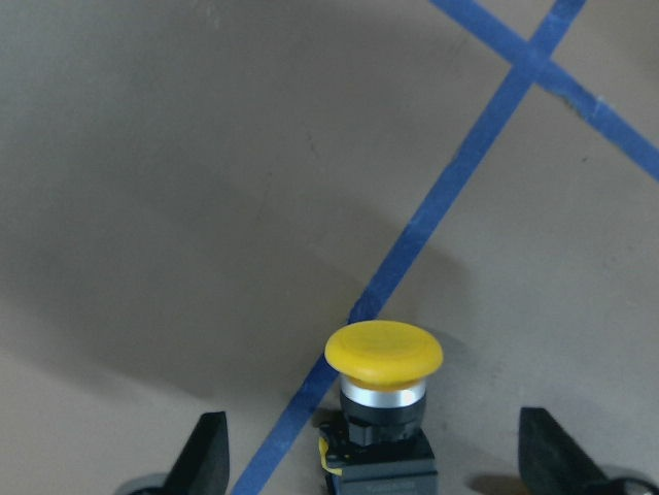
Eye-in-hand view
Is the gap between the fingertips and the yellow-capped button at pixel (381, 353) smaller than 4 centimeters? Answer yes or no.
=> yes
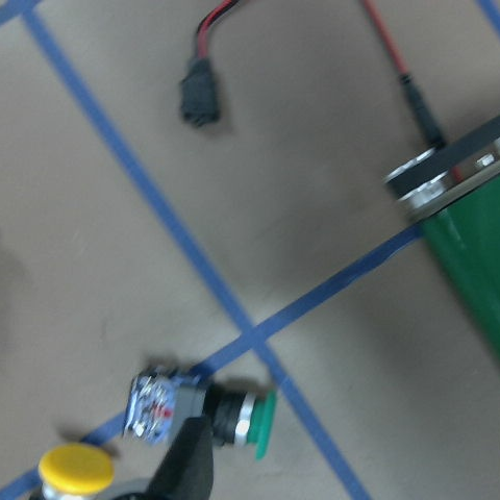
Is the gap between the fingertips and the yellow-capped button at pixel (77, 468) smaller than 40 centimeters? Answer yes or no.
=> yes
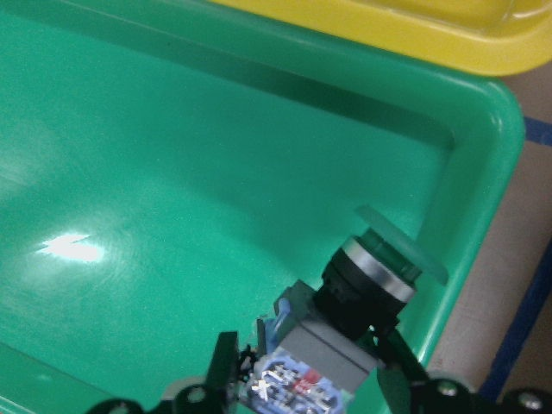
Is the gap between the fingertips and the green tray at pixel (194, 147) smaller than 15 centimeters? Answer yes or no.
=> yes
